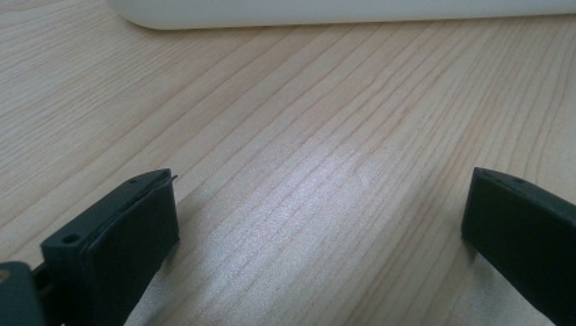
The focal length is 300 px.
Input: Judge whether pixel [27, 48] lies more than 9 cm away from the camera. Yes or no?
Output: Yes.
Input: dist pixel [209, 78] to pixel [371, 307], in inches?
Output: 4
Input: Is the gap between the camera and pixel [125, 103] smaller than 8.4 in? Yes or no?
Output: Yes.
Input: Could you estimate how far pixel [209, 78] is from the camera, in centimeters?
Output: 13
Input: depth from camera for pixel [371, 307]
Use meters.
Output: 0.09
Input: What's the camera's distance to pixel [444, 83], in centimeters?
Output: 13
